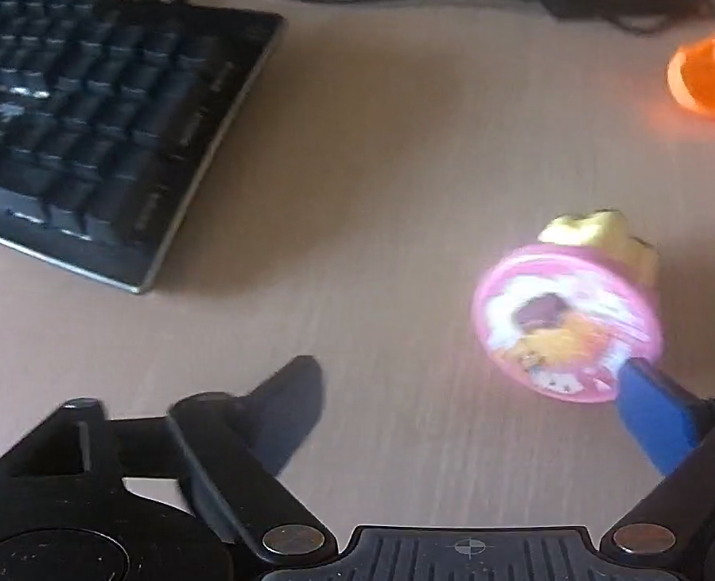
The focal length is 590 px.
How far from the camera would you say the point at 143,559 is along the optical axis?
0.206 feet

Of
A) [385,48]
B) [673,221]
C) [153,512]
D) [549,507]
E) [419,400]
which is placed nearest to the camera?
[153,512]

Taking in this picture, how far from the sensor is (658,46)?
0.949ft

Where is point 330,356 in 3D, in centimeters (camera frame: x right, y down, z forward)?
(-0.9, 2.2, 19.7)

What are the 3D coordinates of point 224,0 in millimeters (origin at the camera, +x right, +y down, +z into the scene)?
(-86, -169, 322)

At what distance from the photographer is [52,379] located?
196 mm

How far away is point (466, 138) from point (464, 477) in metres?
0.146

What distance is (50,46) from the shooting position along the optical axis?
236mm

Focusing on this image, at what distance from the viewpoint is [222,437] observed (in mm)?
90

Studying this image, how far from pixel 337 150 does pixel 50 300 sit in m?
0.136

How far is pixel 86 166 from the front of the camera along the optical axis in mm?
203

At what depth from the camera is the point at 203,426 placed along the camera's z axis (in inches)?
3.64

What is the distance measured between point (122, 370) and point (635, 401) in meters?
0.164

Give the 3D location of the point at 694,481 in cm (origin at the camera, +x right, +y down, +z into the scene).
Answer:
(4.4, 2.7, 6.9)

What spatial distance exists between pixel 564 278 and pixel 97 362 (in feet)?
0.526

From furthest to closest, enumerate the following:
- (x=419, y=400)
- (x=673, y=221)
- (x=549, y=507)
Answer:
(x=673, y=221), (x=419, y=400), (x=549, y=507)

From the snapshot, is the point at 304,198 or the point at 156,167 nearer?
the point at 156,167

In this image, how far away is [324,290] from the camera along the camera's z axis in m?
0.212

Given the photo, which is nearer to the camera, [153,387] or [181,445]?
[181,445]

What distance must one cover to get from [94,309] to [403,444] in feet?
0.408

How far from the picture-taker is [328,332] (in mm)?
202

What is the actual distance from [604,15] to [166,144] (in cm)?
25.6

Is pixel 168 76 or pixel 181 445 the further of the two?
pixel 168 76
